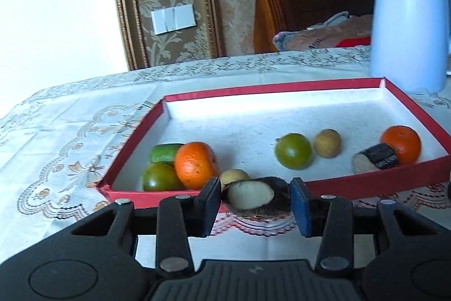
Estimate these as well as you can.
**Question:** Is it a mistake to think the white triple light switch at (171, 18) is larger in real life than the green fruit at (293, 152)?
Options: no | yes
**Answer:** no

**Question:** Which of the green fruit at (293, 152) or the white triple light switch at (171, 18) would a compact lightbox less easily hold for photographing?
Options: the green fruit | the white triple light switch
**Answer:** the white triple light switch

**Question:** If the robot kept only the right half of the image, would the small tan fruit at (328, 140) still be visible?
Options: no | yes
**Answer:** yes

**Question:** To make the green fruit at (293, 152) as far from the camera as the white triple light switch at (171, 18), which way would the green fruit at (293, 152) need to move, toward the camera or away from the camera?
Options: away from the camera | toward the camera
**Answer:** away from the camera

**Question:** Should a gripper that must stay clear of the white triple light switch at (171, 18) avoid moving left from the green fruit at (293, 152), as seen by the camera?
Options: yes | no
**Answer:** yes

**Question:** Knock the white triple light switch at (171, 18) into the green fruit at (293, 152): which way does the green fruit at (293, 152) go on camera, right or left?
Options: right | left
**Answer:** right

